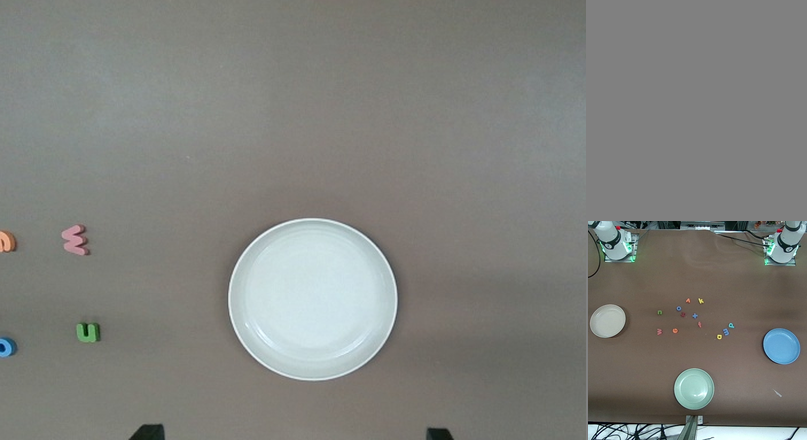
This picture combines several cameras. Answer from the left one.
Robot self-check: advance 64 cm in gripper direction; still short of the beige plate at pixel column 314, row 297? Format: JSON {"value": false}
